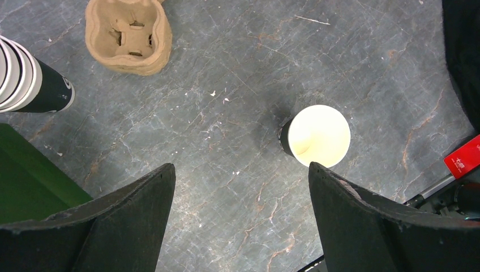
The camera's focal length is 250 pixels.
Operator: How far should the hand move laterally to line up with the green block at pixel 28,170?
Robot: For the green block at pixel 28,170: 297mm left.
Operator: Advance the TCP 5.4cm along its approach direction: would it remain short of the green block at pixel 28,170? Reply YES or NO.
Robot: YES
